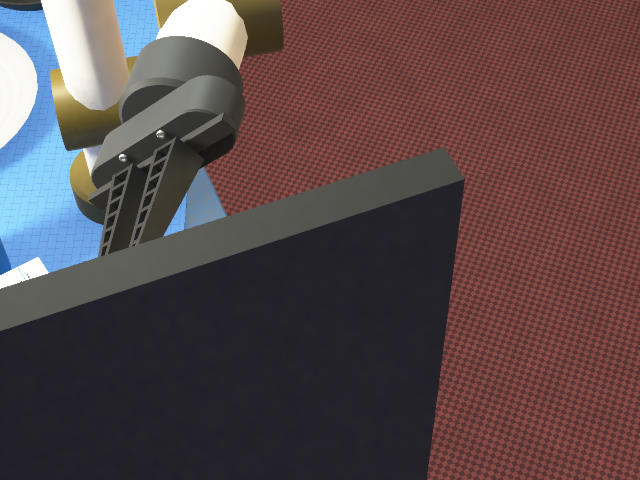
Which has the larger distance to the camera, point (263, 391) or point (26, 278)? -> point (26, 278)
please estimate depth for point (4, 78)
Spell it out. -> one thousand one hundred twenty-eight millimetres
What's the difference between how far point (31, 113) is and how far point (141, 152) is from the camera? Spell it out. -> four hundred eighty-nine millimetres
Compute the depth of point (96, 103) in camera coordinates. Spell it out. -> nine hundred eight millimetres
Tell me the distance from the camera to point (497, 466). Spell it out. -> one thousand eight hundred forty-eight millimetres
